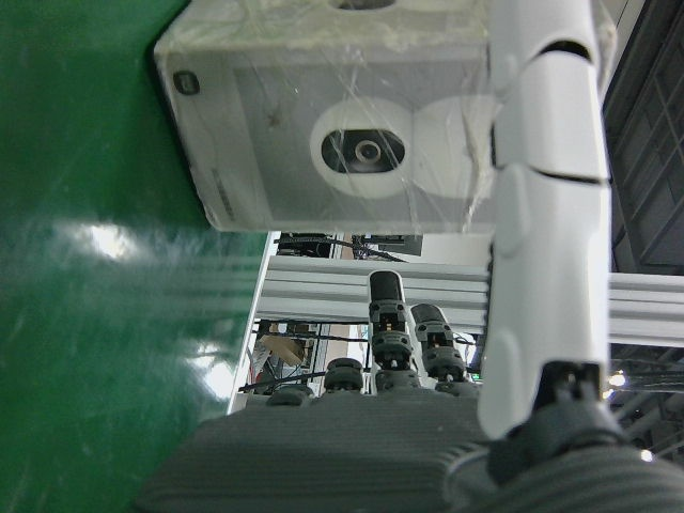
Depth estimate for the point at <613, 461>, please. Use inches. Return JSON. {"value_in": 2.6}
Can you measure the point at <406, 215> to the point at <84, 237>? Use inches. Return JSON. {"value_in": 4.8}
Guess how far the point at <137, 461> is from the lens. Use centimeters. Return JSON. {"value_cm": 18.9}
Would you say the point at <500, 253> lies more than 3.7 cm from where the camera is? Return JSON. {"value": true}
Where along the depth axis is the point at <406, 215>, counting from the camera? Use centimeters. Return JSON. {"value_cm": 20.6}
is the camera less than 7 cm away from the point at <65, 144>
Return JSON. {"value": false}
